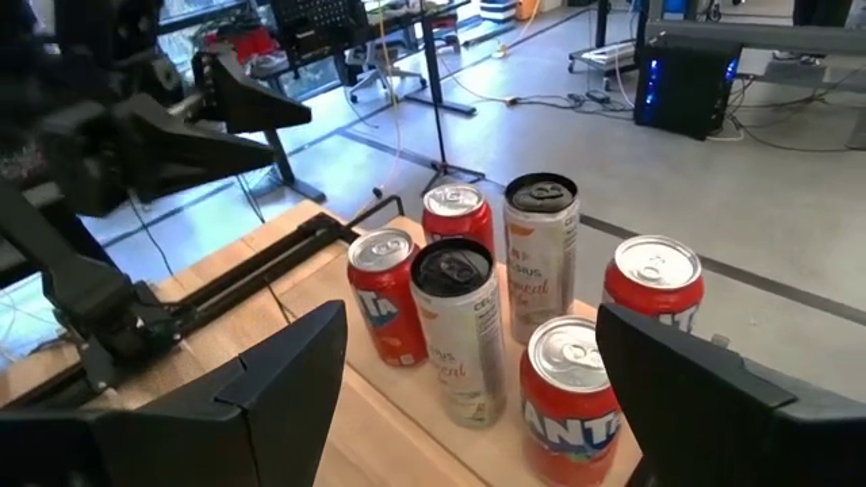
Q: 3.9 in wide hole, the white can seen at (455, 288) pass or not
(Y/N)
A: Y
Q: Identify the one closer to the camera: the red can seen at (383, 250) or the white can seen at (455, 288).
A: The white can, it seems.
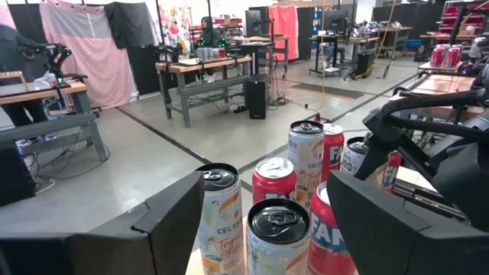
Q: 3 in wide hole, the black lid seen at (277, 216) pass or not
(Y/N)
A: Y
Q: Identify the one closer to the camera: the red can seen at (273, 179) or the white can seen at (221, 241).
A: The white can, it seems.
